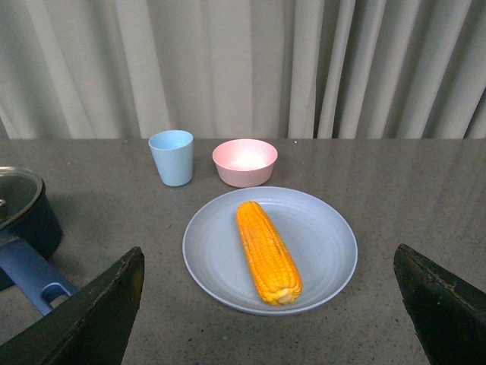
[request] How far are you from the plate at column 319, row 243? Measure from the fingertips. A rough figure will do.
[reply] Approx. 0.34 metres.
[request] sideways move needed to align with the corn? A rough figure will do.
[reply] Right 0.02 metres.
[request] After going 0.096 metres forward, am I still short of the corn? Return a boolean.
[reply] True
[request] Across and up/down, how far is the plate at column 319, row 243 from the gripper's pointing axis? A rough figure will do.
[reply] Right 0.10 metres, then down 0.21 metres.
